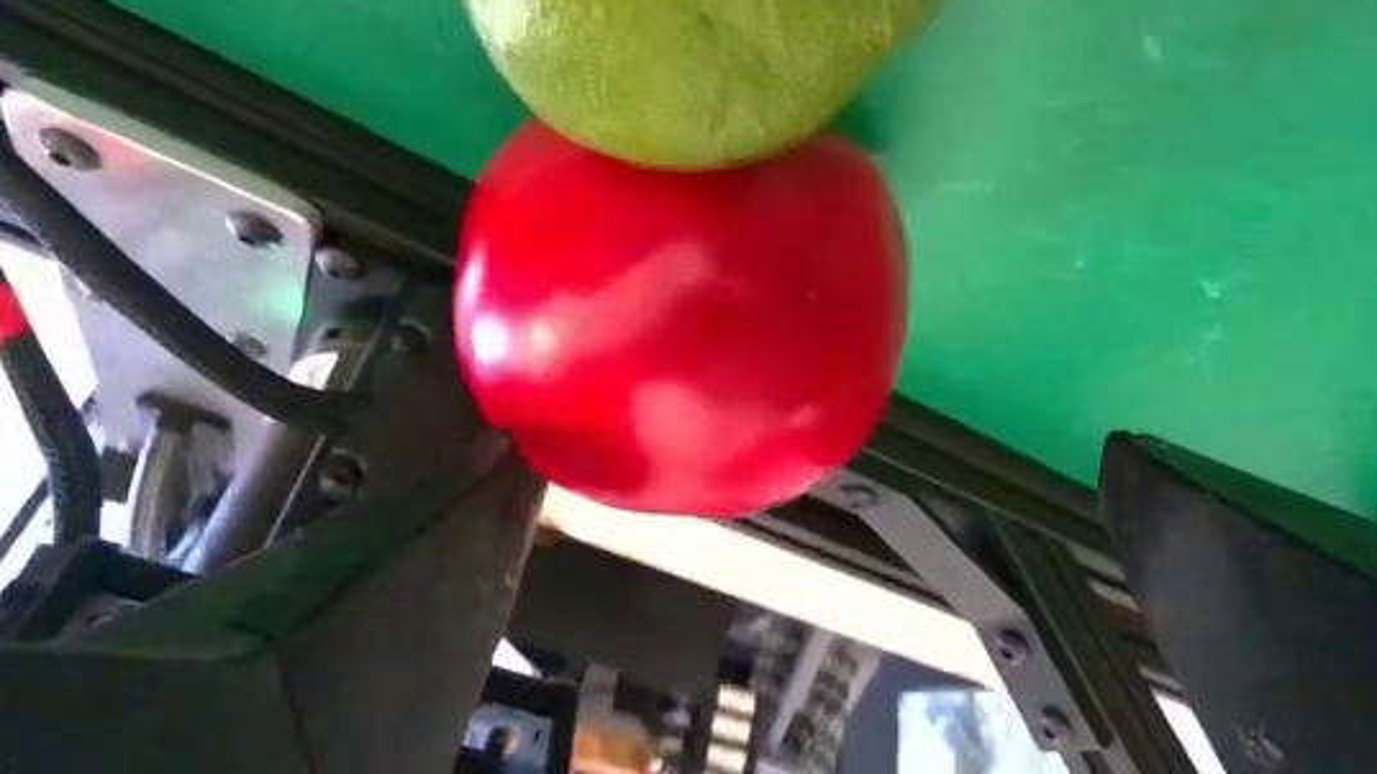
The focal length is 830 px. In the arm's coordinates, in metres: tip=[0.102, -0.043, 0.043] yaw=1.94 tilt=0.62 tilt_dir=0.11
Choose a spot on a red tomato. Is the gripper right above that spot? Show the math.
Red tomato: pixel (678, 301)
Where the gripper would land: (825, 447)
Error right in the picture ≈ -0.020 m
Error up in the picture ≈ 0.021 m
Picture right, in the arm's axes = (cos(yaw), sin(yaw)) = (cos(1.94), sin(1.94)) = (-0.361, 0.933)
Picture up, in the arm's axes = (-sin(yaw), cos(yaw)) = (-0.933, -0.361)
Move = error right · picture right + error up · picture up = -0.020 · (-0.361, 0.933) + 0.021 · (-0.933, -0.361) = (-0.012, -0.026) m
Goal = tip + move = (0.102, -0.043) + (-0.012, -0.026) = (0.090, -0.069) m
Length of the move = √((-0.012)² + (-0.026)²) = 0.029 m
Lined up (within 0.02 m)? 0.029 ≥ 0.02, so no
